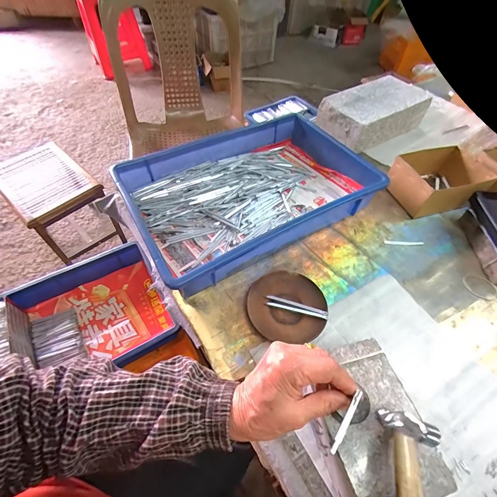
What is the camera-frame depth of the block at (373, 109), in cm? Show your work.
Opposite edges: (325, 131), (426, 91)
Physical size parallel to the image plane: about 27.0 cm
Apparent size = sqrt((426 - 325)^2 + (131 - 91)^2) = 109 px
Focal length: about 280 px
Distance = focal length * physical size / apparent size = 280 * 27.0 / 109 = 69.4 cm
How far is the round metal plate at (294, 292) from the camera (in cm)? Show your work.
Opposite edges: (245, 307), (327, 307)
Physical size parallel to the image plane: about 12.3 cm
Apparent size = 327 - 245 = 82 px
Distance = focal length * physical size / apparent size = 280 * 12.3 / 82 = 42.0 cm
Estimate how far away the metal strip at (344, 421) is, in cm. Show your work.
Opposite edges: (360, 389), (332, 454)
Physical size parallel to the image plane: about 5.7 cm
Apparent size = sqrt((360 - 332)^2 + (454 - 389)^2) = 71 px
Distance = focal length * physical size / apparent size = 280 * 5.7 / 71 = 22.5 cm
